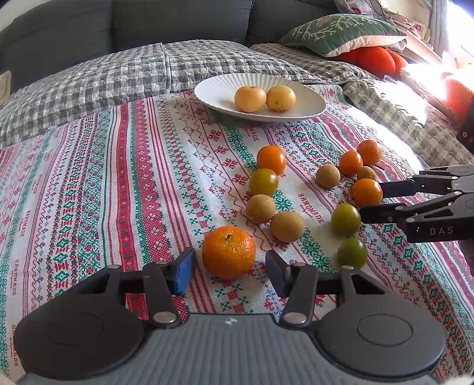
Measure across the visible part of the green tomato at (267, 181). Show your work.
Actual size ≈ 2.8 cm
Edges: (249, 181), (278, 182)
Size in the image = sqrt((278 - 249)^2 + (182 - 181)^2) = 29 px
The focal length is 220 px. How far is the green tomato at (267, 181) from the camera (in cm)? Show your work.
Depth = focal length * actual size / size in the image = 220 * 2.8 / 29 = 21.2 cm
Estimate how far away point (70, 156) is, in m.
0.255
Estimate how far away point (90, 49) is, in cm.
58.5
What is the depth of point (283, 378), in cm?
3.5
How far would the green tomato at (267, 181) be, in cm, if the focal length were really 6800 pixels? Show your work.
Depth = focal length * actual size / size in the image = 6800 * 2.8 / 29 = 656.6 cm
